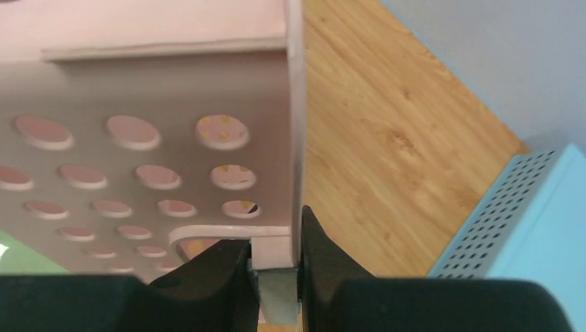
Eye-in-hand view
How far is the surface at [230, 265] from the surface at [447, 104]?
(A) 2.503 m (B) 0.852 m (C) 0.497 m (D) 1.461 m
(C) 0.497 m
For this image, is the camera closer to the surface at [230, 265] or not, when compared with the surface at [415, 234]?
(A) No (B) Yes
(B) Yes
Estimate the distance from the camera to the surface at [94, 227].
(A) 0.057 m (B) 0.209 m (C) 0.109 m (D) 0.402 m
(C) 0.109 m
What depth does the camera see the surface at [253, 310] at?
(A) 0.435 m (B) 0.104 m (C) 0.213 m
(B) 0.104 m
